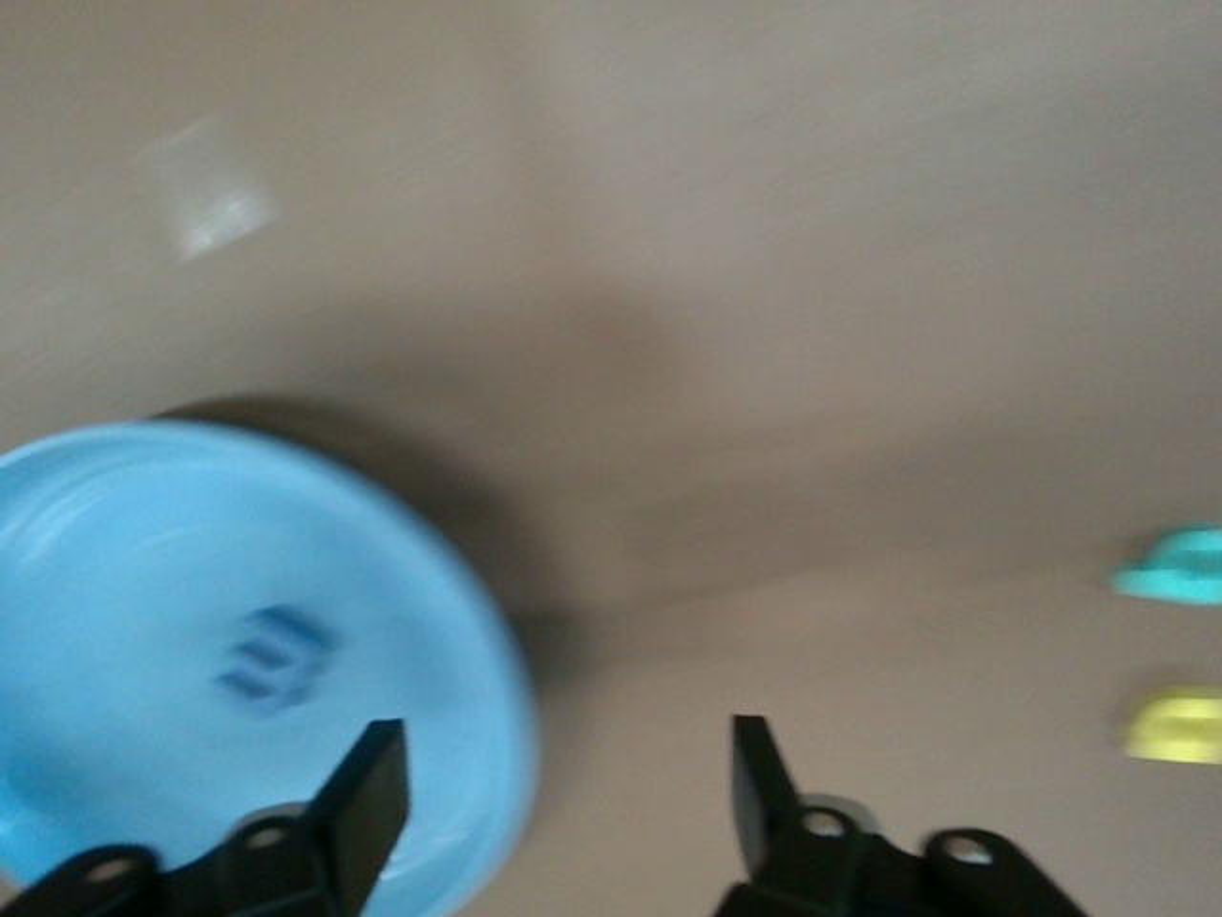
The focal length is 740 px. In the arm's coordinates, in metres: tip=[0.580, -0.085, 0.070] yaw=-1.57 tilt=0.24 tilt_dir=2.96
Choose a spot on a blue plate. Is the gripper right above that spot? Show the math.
Blue plate: at (115, 575)
Spot straight below the gripper: (594, 582)
Error right in the image ≈ -0.155 m
Error up in the image ≈ 0.005 m
Image right, in the arm's axes = (cos(yaw), sin(yaw)) = (cos(-1.57), sin(-1.57)) = (0.001, -1.000)
Image up, in the arm's axes = (-sin(yaw), cos(yaw)) = (1.000, 0.001)
Move = error right · image right + error up · image up = -0.155 · (0.001, -1.000) + 0.005 · (1.000, 0.001) = (0.005, 0.155) m
New position = tip + move = (0.580, -0.085) + (0.005, 0.155) = (0.585, 0.070) m
Distance to move = √(0.005² + 0.155²) = 0.155 m
Lined up (within 0.02 m)? 0.155 ≥ 0.02, so no
